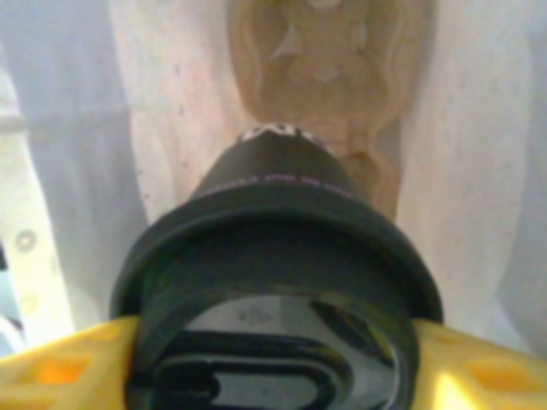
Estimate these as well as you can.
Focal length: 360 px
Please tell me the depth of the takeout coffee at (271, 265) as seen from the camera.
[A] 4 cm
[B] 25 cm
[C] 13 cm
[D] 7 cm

[D] 7 cm

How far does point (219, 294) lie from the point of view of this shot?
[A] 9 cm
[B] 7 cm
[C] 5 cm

[B] 7 cm

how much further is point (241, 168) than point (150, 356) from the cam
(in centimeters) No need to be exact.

3 cm.

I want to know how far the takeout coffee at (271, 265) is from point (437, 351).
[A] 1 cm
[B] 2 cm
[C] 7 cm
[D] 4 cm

[D] 4 cm

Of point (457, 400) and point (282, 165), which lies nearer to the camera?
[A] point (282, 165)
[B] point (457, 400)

[B] point (457, 400)

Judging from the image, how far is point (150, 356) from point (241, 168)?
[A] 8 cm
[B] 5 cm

[B] 5 cm

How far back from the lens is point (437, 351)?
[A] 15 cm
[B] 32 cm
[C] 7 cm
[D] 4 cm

[C] 7 cm

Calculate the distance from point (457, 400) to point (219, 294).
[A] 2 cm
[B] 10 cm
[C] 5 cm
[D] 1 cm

[C] 5 cm

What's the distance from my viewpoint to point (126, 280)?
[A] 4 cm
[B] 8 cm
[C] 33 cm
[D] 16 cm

[B] 8 cm

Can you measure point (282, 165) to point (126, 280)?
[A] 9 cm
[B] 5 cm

[B] 5 cm

